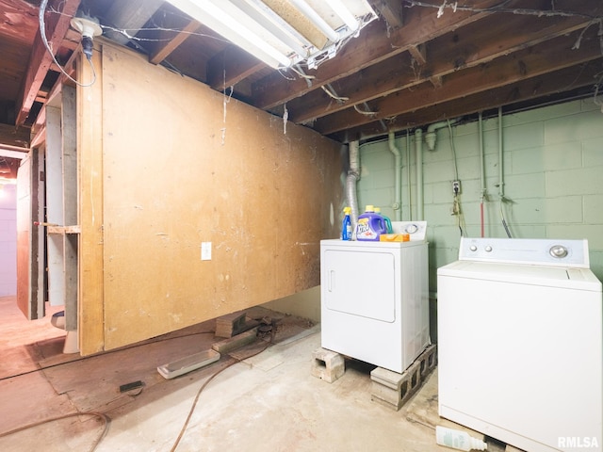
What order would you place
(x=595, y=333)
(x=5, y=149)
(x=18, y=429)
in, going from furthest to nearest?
(x=5, y=149), (x=18, y=429), (x=595, y=333)

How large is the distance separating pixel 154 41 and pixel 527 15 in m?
2.09

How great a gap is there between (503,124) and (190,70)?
2573 mm

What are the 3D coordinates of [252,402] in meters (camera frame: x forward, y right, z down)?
(1.76, -0.33, 1.19)

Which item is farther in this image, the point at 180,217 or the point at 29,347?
the point at 29,347

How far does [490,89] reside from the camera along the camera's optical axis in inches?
84.3

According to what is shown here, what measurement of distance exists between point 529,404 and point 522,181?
5.53 ft

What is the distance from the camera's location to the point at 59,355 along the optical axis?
8.21ft

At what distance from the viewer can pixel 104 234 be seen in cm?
139

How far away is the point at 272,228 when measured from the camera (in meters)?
2.33

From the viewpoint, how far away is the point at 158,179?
1.60 m

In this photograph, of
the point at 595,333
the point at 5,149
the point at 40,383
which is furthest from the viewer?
the point at 5,149

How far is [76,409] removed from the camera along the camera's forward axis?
5.67ft

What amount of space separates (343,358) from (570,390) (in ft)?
4.38

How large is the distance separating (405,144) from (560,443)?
2.41 metres

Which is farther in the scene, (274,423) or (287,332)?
(287,332)

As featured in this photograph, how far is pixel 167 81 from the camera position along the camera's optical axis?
1659 mm

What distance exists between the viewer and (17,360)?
7.89 feet

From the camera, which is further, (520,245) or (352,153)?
(352,153)

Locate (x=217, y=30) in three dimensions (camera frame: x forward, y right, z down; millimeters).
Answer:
(1237, -398, -923)

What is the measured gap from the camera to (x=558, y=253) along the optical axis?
1636 millimetres

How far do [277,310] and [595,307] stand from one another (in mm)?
3261

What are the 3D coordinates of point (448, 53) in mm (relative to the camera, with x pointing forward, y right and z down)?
(1684, 941, -1110)
